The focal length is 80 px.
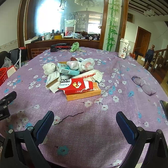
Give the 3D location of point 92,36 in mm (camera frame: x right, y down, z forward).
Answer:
(100, -593, 856)

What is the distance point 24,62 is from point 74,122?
1292mm

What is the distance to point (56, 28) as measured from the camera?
0.94m

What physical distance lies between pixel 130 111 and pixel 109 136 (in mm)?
96

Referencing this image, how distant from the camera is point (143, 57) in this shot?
352.1 centimetres

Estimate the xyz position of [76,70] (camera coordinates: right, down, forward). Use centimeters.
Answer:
(-2.6, -5.0, 28.4)

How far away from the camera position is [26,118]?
0.484 ft

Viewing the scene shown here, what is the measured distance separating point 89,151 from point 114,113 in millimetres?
115

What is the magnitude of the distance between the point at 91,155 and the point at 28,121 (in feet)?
0.53

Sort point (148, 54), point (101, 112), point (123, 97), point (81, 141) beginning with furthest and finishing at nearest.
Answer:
1. point (148, 54)
2. point (123, 97)
3. point (101, 112)
4. point (81, 141)

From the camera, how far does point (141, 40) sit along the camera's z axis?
3.28 metres

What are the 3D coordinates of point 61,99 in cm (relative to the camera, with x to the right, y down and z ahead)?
(-6.3, 4.3, 21.7)

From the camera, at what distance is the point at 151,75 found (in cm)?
41.6

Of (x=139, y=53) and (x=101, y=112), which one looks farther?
(x=139, y=53)

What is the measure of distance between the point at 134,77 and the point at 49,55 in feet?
1.88

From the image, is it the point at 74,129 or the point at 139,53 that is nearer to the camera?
the point at 74,129

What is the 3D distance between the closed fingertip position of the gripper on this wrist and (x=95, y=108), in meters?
0.07

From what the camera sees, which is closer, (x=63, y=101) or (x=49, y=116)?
(x=49, y=116)

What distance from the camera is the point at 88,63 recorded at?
274 millimetres

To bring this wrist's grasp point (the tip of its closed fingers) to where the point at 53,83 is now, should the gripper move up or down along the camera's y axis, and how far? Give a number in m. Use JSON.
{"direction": "up", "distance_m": 0.048}

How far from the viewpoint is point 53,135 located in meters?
0.13

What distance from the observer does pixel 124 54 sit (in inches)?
23.74

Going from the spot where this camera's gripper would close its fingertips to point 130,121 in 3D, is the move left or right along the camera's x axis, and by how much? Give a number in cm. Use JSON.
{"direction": "right", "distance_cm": 5.2}

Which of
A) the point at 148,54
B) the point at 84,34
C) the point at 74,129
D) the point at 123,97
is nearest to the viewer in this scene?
the point at 74,129

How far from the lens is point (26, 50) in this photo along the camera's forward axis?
3.388 feet

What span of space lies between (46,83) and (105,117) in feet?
0.62

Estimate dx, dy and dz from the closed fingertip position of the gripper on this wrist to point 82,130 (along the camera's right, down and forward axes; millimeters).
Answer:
(-5, 52, 19)
